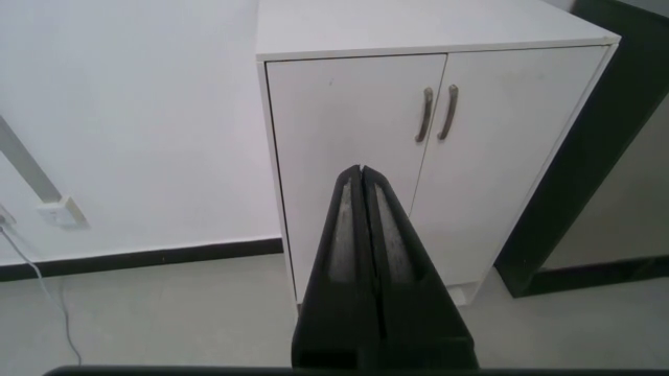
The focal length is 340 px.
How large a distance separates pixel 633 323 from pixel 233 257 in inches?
53.77

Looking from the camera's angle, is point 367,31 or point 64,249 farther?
point 64,249

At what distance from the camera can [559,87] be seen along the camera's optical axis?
1.897 feet

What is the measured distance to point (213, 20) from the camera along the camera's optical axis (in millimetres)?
714

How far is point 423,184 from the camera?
68.9 cm

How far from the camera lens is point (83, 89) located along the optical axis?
771 mm

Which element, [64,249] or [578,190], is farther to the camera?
[64,249]

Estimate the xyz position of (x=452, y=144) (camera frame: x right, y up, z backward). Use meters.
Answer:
(0.218, 0.087, -0.627)

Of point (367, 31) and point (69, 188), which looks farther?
point (69, 188)

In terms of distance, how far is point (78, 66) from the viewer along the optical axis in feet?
2.418

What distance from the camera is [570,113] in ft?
2.042

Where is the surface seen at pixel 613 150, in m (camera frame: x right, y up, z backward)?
(0.604, 0.089, -0.730)

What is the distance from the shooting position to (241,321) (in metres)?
1.085

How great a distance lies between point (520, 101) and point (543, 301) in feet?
2.846

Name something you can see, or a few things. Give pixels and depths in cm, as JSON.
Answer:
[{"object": "handles", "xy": [427, 112], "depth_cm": 55.5}]

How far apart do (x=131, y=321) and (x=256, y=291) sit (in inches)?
15.62

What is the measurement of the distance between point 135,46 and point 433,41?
618 mm

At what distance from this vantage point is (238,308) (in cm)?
111.1
